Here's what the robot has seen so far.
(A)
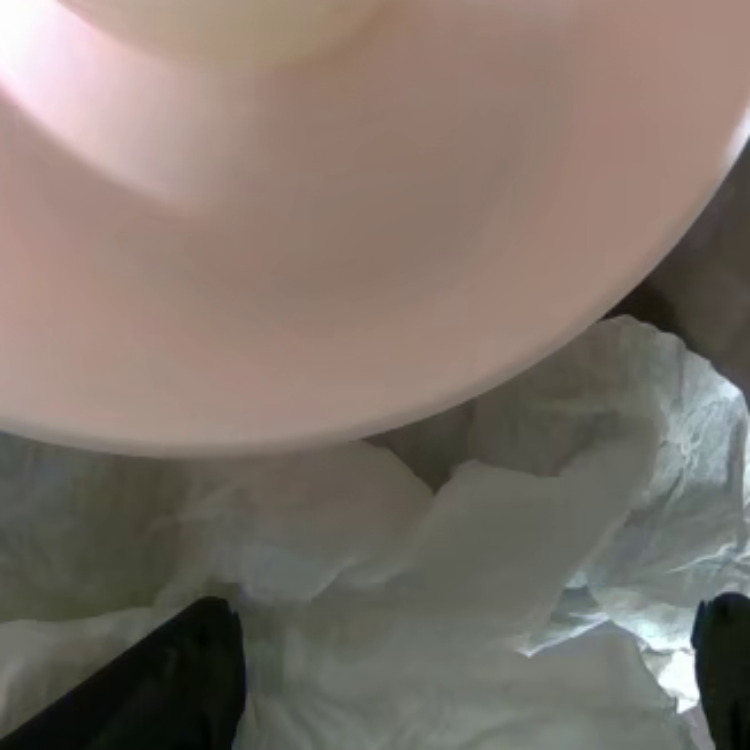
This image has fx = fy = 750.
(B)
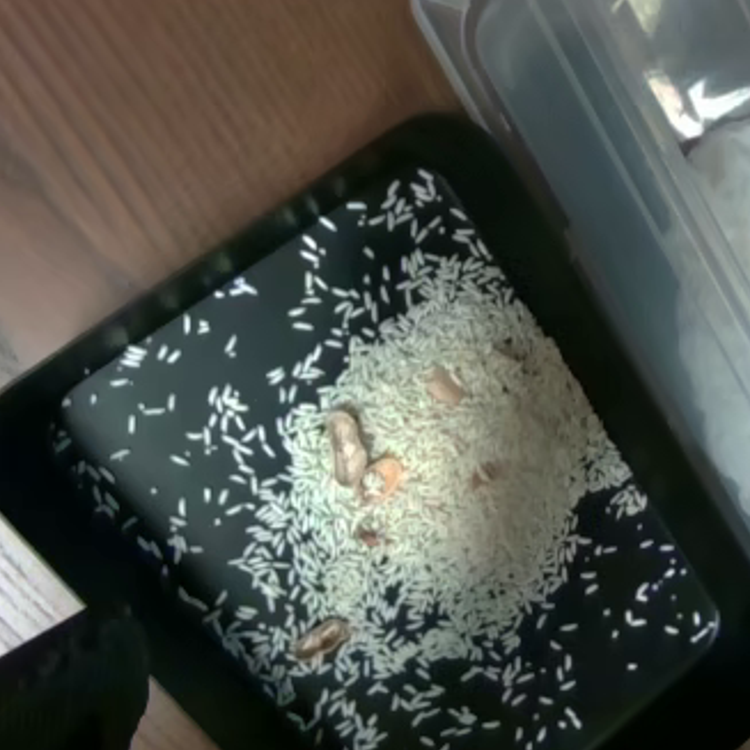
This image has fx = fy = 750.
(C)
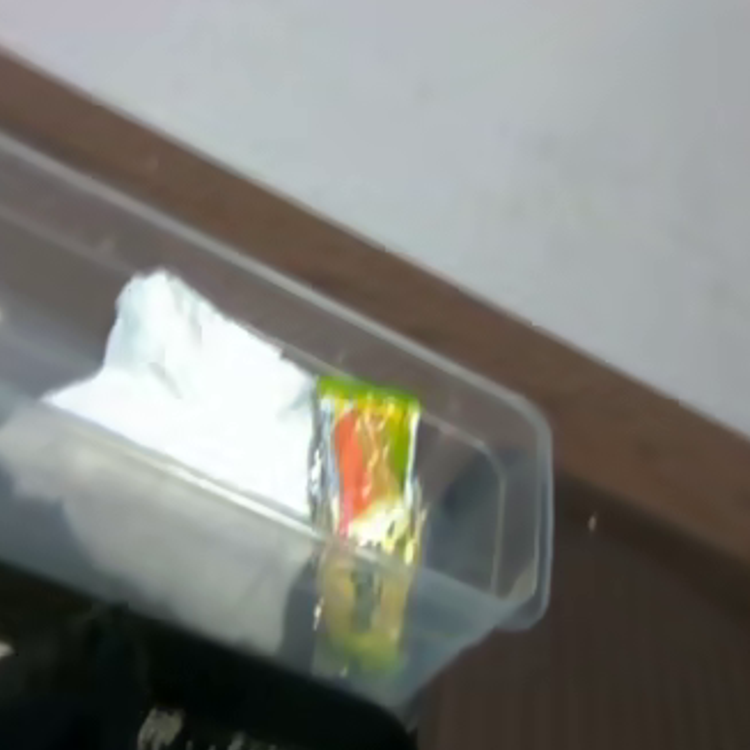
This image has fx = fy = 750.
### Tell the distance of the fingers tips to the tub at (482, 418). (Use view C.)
28.4 centimeters

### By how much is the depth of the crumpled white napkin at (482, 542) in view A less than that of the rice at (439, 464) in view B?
18.5 centimeters

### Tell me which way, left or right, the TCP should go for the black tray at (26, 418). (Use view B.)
Left

